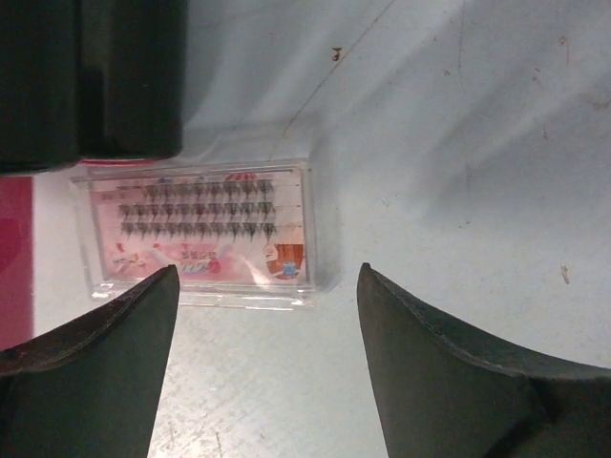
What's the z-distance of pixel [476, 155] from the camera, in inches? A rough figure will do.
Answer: About 6 in
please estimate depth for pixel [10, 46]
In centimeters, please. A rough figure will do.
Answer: About 9 cm
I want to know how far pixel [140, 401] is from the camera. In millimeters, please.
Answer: About 102 mm
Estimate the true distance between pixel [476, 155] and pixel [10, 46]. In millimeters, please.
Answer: About 151 mm
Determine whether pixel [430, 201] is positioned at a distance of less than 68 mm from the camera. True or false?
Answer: False
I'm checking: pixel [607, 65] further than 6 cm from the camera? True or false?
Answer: True
